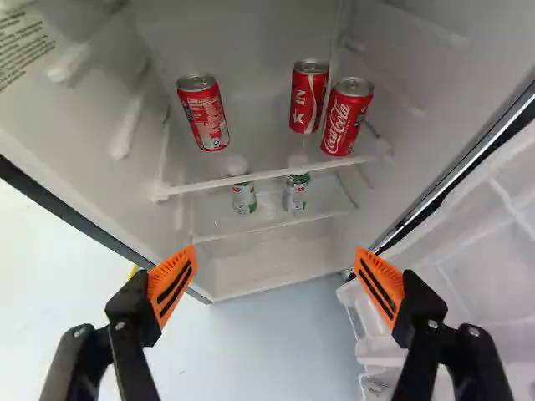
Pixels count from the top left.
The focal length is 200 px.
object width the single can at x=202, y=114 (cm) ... 5.6
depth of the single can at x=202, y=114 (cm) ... 28.6
